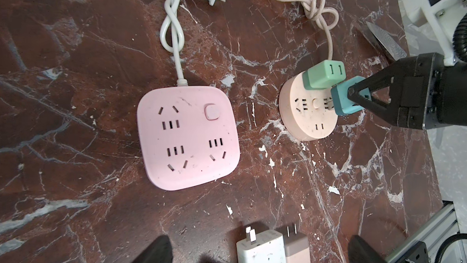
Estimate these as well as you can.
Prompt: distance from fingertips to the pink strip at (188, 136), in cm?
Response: 14.8 cm.

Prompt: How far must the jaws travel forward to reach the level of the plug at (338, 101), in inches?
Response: 8.9 in.

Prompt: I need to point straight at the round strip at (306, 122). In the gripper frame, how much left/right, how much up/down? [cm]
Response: Right 6.8 cm and down 3.5 cm.

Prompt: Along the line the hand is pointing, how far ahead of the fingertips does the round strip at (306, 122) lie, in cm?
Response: 21.1 cm.

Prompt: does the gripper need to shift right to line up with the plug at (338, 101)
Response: Yes.

